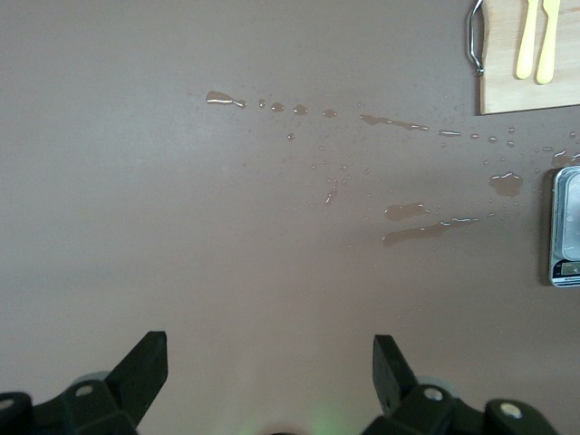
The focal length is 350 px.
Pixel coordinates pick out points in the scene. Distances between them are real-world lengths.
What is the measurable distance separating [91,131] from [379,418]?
630 mm

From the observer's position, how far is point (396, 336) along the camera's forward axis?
0.638 m

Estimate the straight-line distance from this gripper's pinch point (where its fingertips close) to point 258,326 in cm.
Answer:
49.6

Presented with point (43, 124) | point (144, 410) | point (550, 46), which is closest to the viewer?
point (144, 410)

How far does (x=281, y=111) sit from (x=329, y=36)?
0.435ft

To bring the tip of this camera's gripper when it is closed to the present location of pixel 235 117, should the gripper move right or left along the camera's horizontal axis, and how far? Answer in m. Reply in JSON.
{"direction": "left", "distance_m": 0.082}

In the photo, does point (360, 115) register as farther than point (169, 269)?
No

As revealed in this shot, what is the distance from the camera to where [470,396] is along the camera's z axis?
2.164ft

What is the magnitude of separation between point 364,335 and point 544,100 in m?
0.482

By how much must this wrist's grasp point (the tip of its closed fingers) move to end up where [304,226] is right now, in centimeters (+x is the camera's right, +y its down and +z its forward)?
(3.1, -5.4, 43.5)

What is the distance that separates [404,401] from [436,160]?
1.725 feet

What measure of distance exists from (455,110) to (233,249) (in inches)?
16.91

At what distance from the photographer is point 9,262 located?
62.3 centimetres

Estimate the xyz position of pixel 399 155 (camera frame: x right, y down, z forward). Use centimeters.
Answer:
(17.3, -10.7, 57.1)

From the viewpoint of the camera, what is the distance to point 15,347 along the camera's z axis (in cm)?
65.8

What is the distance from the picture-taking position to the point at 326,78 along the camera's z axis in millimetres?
548

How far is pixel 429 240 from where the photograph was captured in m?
0.600

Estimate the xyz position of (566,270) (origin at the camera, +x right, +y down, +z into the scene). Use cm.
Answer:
(45.6, 8.2, 58.0)

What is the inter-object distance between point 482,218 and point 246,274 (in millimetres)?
414

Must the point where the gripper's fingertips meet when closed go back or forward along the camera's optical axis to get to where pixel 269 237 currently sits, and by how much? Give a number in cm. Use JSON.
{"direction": "forward", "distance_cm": 44.0}

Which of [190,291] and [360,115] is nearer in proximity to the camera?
[360,115]

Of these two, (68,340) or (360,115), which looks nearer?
(360,115)

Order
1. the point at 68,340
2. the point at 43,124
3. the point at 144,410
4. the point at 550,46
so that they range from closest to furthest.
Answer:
1. the point at 144,410
2. the point at 550,46
3. the point at 43,124
4. the point at 68,340

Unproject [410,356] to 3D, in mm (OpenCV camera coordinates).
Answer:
(218, 250, 646)

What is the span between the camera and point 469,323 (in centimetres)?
63.0

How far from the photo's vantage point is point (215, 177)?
585mm

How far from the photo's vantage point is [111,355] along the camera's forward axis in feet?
2.160
